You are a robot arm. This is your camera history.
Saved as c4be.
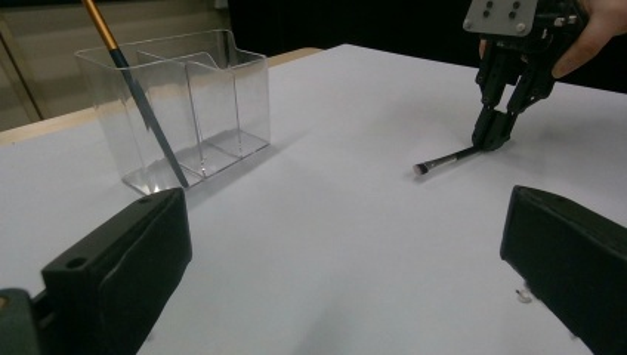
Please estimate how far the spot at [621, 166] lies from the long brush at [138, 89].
428 millimeters
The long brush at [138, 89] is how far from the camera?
195 millimeters
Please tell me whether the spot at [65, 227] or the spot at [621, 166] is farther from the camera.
The spot at [621, 166]
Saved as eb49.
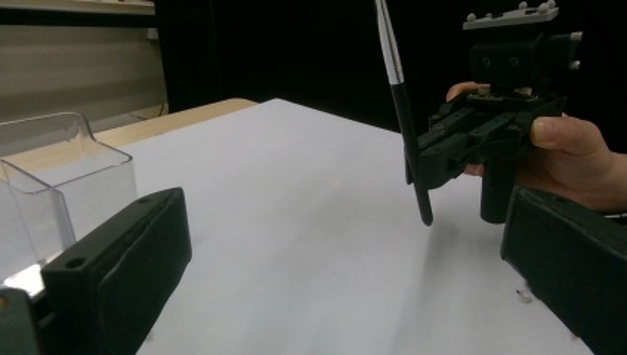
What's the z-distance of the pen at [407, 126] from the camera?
164 millimeters
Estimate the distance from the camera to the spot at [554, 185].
252 millimeters
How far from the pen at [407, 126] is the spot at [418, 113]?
1013 millimeters
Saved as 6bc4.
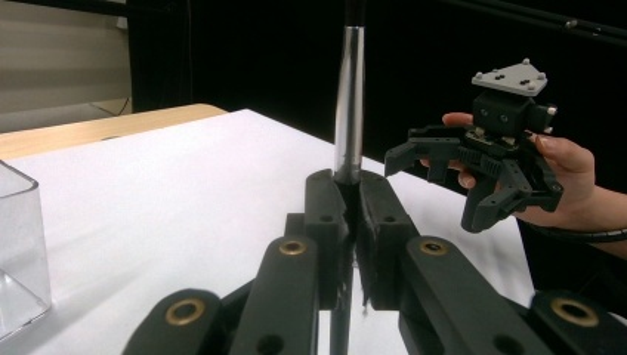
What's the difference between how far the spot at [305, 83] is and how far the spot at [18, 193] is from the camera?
1063 millimeters
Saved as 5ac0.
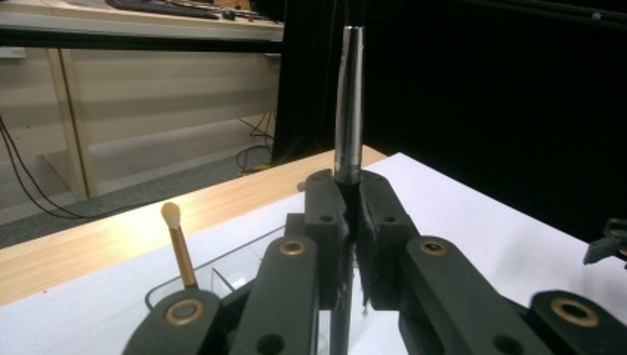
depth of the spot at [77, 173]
1317 millimeters
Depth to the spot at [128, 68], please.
1277 millimeters
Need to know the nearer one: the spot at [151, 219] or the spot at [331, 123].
The spot at [151, 219]
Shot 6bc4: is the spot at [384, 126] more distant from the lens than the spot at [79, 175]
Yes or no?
Yes
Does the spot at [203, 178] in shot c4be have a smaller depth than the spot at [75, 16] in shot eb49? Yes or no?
Yes
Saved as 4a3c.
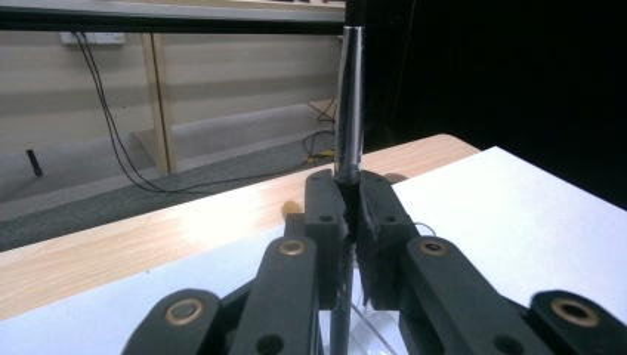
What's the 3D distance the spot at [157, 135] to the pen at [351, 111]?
1472 millimeters
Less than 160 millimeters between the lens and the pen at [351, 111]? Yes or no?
Yes
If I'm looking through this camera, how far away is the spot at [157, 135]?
1381 millimeters
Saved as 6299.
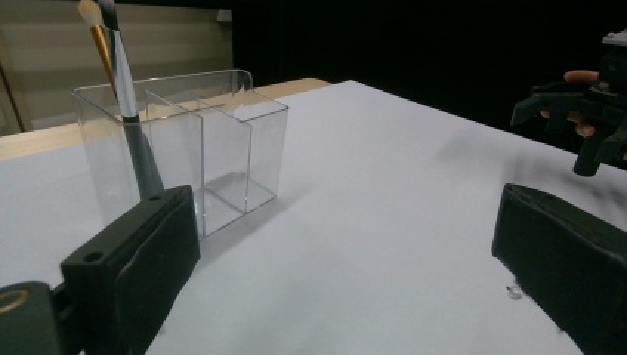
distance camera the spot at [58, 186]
256 millimeters
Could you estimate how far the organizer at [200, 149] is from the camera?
191 millimeters
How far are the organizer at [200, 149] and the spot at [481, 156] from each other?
404 millimeters
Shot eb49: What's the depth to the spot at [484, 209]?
266 millimeters
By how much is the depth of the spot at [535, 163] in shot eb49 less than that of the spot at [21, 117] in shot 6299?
925 millimeters
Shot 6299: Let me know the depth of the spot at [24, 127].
1201 millimeters
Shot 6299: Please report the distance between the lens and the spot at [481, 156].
455 millimeters
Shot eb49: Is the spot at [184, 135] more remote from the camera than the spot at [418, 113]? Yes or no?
No
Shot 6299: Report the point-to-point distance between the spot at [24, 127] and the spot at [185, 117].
1457 millimeters
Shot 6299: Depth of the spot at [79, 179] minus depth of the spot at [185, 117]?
93 millimeters
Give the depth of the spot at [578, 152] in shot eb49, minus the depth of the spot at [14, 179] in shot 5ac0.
-1162 millimeters
